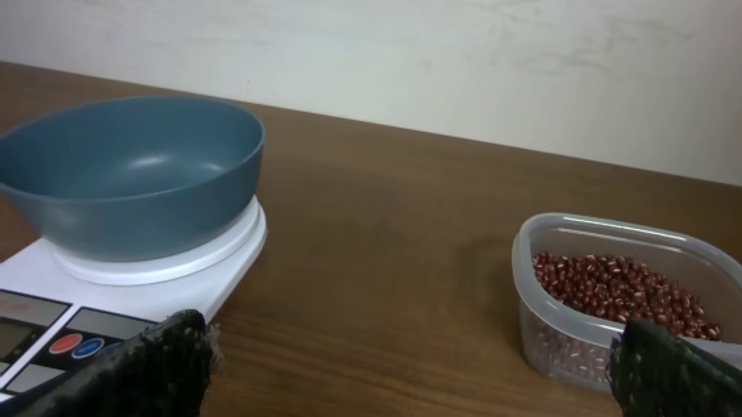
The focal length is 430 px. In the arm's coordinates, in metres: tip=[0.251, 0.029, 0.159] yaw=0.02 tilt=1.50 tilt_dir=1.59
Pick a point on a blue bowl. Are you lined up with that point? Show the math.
Blue bowl: pixel (129, 172)
Going straight down, the gripper lands: below the image
Offset right in the image ≈ -0.240 m
Offset up in the image ≈ 0.255 m
Image right, in the arm's axes = (cos(yaw), sin(yaw)) = (cos(0.02), sin(0.02)) = (1.000, 0.020)
Image up, in the arm's axes = (-sin(yaw), cos(yaw)) = (-0.020, 1.000)
Move = offset right × image right + offset up × image up = -0.240 × (1.000, 0.020) + 0.255 × (-0.020, 1.000) = (-0.245, 0.250) m
Goal = tip + move = (0.251, 0.029) + (-0.245, 0.250) = (0.006, 0.279) m
Length of the move = √((-0.245)² + 0.250²) = 0.350 m
Lined up (within 0.02 m)? 0.350 ≥ 0.02, so no
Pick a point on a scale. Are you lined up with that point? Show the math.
Scale: pixel (80, 303)
Going straight down, the gripper lands: below the image
Offset right in the image ≈ -0.204 m
Offset up in the image ≈ 0.132 m
Image right, in the arm's axes = (cos(yaw), sin(yaw)) = (cos(0.02), sin(0.02)) = (1.000, 0.020)
Image up, in the arm's axes = (-sin(yaw), cos(yaw)) = (-0.020, 1.000)
Move = offset right × image right + offset up × image up = -0.204 × (1.000, 0.020) + 0.132 × (-0.020, 1.000) = (-0.207, 0.128) m
Goal = tip + move = (0.251, 0.029) + (-0.207, 0.128) = (0.044, 0.157) m
Length of the move = √((-0.207)² + 0.128²) = 0.243 m
Lined up (within 0.02 m)? 0.243 ≥ 0.02, so no
